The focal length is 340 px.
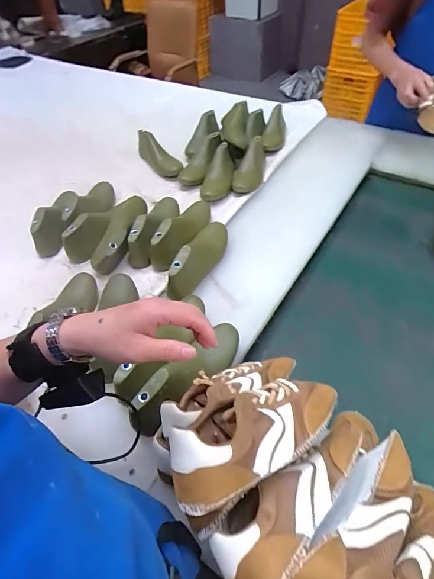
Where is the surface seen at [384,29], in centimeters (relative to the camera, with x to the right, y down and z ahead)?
(51.9, -80.7, 104.3)

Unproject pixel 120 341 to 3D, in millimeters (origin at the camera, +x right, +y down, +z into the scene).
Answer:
(-83, 45, 290)

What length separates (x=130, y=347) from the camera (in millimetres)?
293

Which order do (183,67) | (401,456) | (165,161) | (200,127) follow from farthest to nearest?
(183,67) → (200,127) → (165,161) → (401,456)

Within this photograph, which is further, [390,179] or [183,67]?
[183,67]

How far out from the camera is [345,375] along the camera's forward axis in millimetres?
640

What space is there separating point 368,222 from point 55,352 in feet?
2.769

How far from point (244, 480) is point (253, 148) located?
2.921ft

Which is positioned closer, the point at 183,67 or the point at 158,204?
the point at 158,204

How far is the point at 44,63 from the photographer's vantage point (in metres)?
1.615

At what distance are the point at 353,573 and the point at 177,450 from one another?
191mm

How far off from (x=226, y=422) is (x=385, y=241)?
68.7cm

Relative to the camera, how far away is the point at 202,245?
779 mm

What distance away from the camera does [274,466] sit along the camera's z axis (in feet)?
1.176

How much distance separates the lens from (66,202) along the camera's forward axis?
0.882 metres

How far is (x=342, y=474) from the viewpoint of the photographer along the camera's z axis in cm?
37.7

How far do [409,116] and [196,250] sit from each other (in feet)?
2.785

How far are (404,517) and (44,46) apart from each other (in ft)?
8.219

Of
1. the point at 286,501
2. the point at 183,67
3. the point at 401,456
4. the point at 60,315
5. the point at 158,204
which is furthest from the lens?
the point at 183,67

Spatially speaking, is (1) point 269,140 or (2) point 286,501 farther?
(1) point 269,140

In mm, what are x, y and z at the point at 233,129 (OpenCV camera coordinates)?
(47, -461, 969)

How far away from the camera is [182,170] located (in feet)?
3.166

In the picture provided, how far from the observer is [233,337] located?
628mm
